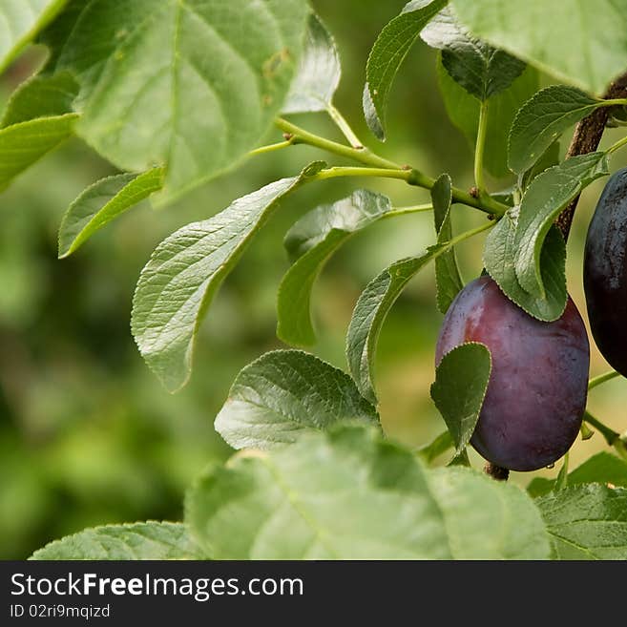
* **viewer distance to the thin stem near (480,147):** 16 inches
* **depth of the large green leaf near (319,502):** 11 inches
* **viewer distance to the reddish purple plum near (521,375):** 14 inches
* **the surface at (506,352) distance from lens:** 14 inches
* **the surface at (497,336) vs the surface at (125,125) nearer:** the surface at (125,125)
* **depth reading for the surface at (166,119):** 11 inches
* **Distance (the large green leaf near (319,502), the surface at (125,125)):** 3 inches
